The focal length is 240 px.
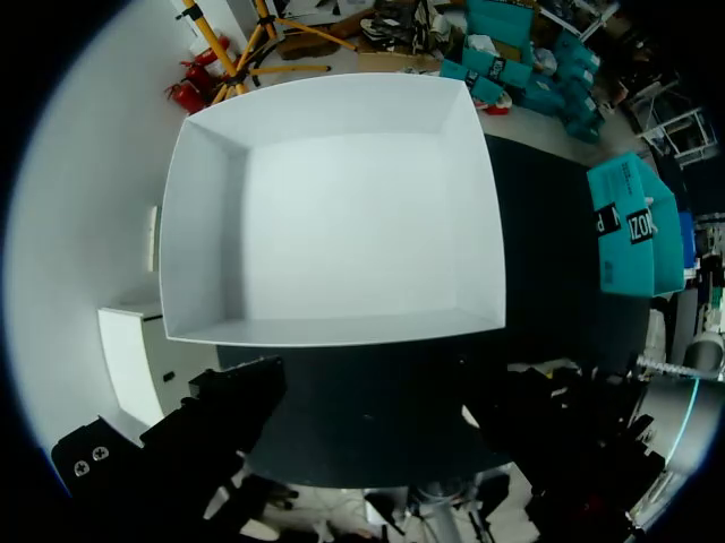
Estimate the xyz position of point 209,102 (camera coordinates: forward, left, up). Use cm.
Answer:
(48.7, 52.5, 57.6)

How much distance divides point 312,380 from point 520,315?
36.2 cm

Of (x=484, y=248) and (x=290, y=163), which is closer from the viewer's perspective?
(x=484, y=248)

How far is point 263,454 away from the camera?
34.8cm

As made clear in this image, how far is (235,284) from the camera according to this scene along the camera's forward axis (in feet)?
1.12

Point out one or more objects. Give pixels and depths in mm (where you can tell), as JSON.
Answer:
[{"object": "white box", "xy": [330, 204], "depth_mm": 341}, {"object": "shoebox", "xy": [634, 226]}, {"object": "table", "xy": [544, 216], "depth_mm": 346}]

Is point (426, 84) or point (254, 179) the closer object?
point (426, 84)

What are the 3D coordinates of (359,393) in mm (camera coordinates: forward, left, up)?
(347, 15, -181)

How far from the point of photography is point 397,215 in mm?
343

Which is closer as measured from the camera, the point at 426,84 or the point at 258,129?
the point at 426,84

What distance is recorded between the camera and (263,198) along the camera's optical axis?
0.34 metres

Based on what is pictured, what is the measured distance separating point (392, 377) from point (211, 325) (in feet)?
0.95

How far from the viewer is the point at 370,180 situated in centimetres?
34.1

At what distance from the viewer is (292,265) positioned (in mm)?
343

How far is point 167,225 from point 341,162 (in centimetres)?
26.9

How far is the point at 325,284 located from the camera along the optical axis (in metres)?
0.34

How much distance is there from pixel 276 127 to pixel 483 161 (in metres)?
0.29

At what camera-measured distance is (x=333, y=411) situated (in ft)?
1.14
